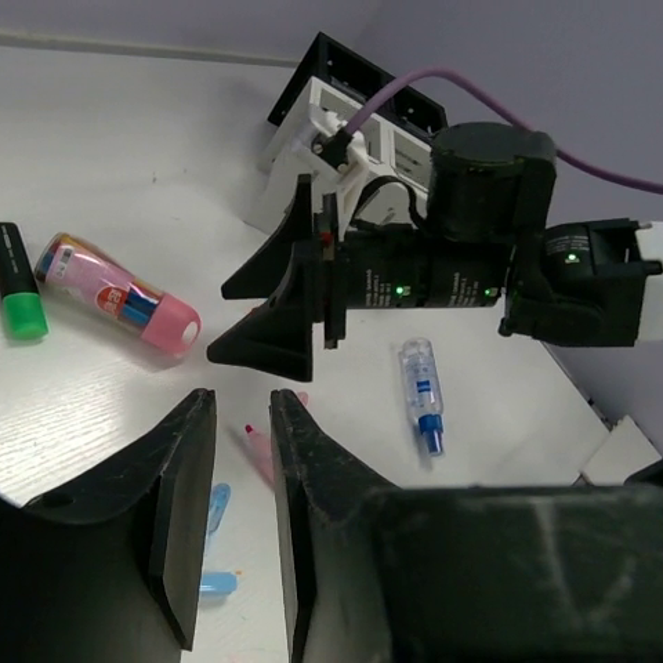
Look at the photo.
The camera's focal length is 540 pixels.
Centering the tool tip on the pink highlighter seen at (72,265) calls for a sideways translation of 13.4 centimetres left.
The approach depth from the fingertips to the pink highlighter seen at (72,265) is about 21.3 centimetres.
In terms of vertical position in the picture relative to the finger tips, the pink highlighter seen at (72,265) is further up.
